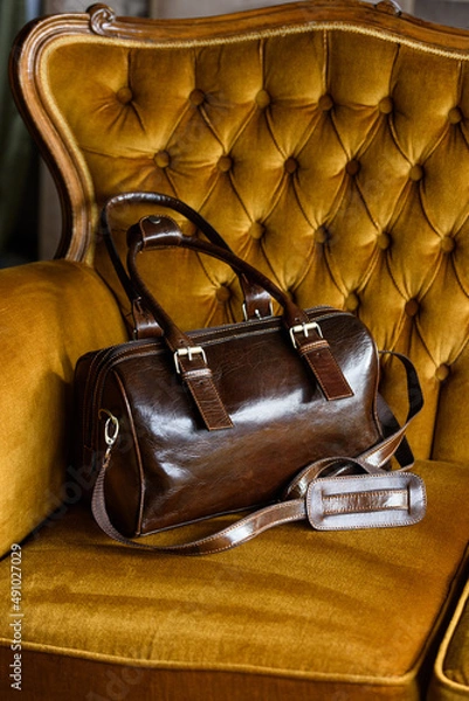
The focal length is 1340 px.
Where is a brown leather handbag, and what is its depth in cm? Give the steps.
Pixel: (238, 414)
Edges: (80, 365), (420, 480)
Size in the image = √((420 − 80)² + (480 − 365)²) = 359 px
Real size ≈ 43.6 cm
Depth = focal length × real size / size in the image = 1340 × 43.6 / 359 = 162.7 cm
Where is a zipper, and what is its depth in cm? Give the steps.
Pixel: (156, 345)
Edges: (85, 389), (347, 312)
Size in the image = √((347 − 85)² + (389 − 312)²) = 273 px
Real size ≈ 33.1 cm
Depth = focal length × real size / size in the image = 1340 × 33.1 / 273 = 162.5 cm
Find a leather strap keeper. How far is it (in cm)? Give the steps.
Pixel: (365, 501)
Edges: (307, 505), (425, 497)
Size in the image = √((425 − 307)² + (505 − 497)²) = 118 px
Real size ≈ 14.2 cm
Depth = focal length × real size / size in the image = 1340 × 14.2 / 118 = 161.3 cm
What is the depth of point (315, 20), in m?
1.96
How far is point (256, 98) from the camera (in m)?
1.99
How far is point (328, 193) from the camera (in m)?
1.94
